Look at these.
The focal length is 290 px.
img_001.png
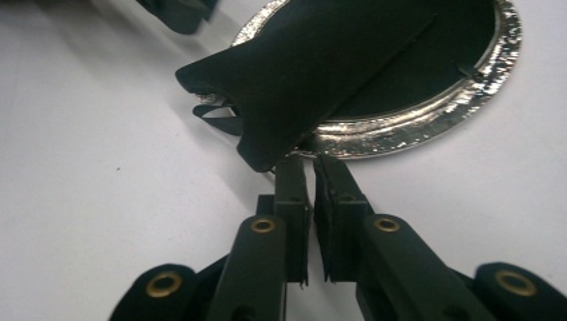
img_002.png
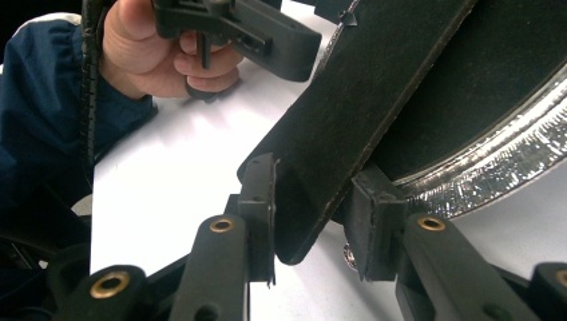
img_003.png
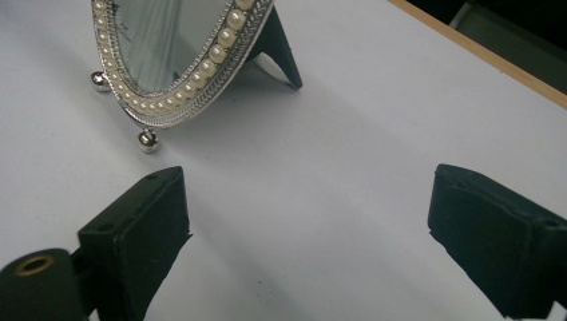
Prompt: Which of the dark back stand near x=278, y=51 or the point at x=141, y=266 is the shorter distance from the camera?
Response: the point at x=141, y=266

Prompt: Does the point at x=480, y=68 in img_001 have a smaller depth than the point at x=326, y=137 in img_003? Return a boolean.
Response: true

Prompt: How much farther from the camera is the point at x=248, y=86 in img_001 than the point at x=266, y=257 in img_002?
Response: 58 mm

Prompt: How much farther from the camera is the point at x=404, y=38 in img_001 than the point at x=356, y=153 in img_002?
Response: 66 mm

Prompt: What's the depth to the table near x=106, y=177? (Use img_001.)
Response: 124 mm

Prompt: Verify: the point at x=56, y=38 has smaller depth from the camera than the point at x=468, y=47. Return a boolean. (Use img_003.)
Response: true

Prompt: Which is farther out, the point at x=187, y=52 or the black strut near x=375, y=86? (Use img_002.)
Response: the point at x=187, y=52

